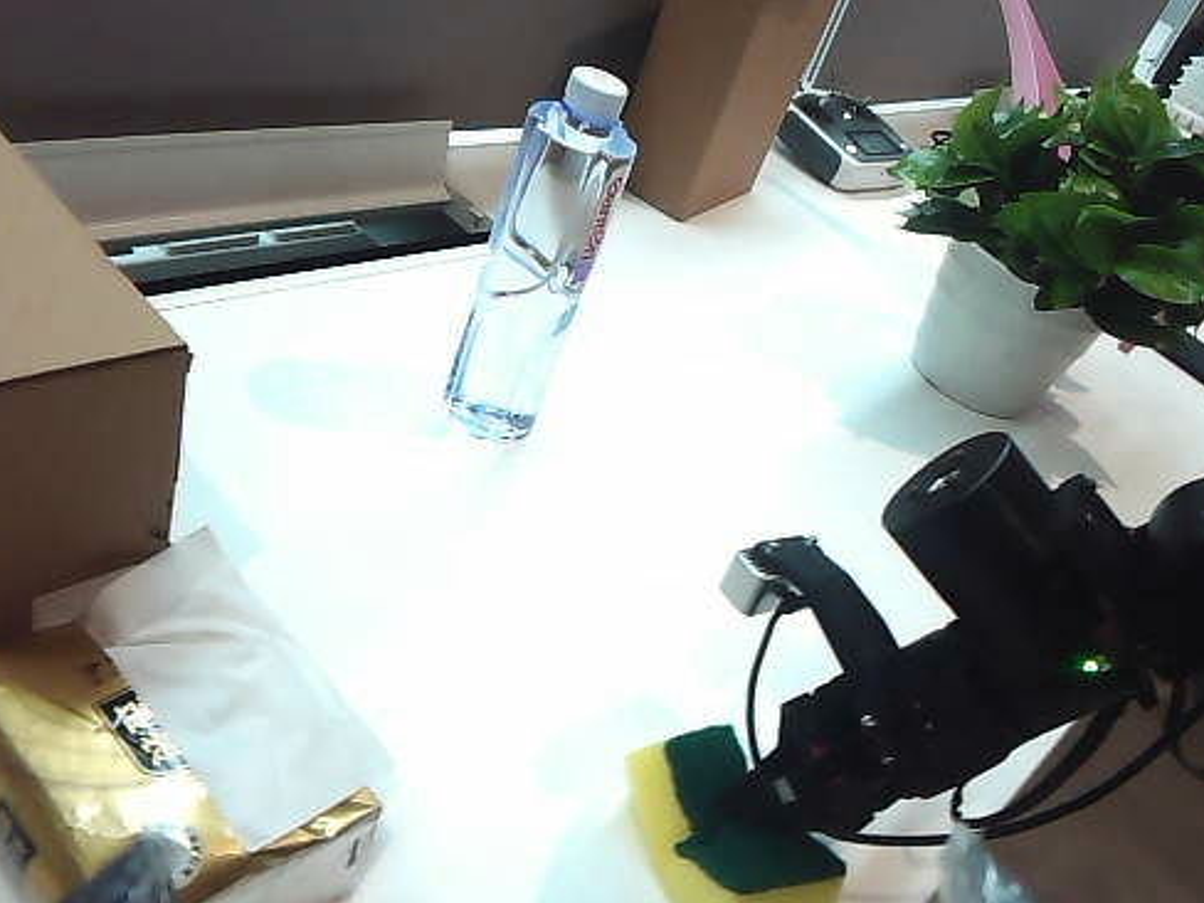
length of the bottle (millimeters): 235
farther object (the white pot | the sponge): white pot
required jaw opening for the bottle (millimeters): 60
